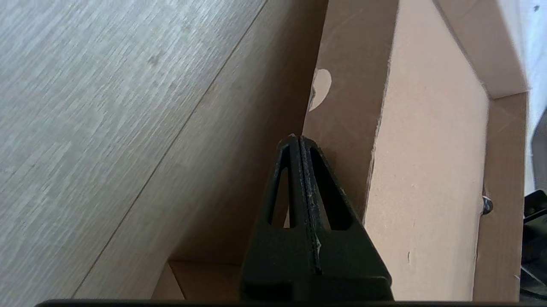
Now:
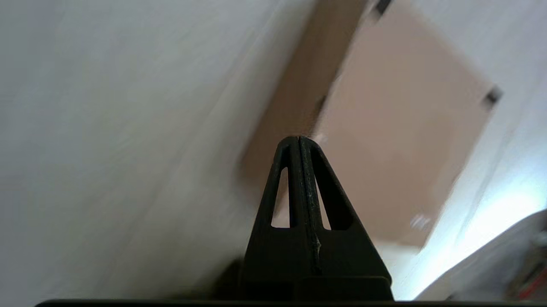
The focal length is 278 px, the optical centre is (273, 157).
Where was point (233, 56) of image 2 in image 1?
out of view
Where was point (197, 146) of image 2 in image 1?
out of view
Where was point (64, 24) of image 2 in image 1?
out of view
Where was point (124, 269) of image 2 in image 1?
out of view
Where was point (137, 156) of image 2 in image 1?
out of view
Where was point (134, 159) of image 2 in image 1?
out of view
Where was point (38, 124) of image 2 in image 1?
out of view
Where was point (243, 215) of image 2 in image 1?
out of view
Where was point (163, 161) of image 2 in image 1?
out of view
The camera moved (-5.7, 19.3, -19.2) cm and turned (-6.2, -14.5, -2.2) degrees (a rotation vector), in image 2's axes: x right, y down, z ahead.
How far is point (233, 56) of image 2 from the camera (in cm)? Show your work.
In image 1: out of view, so can't triangulate
Depth by eye ≈ 36.0 cm
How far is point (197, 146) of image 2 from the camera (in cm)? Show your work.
In image 1: out of view, so can't triangulate
Depth by eye ≈ 40.7 cm
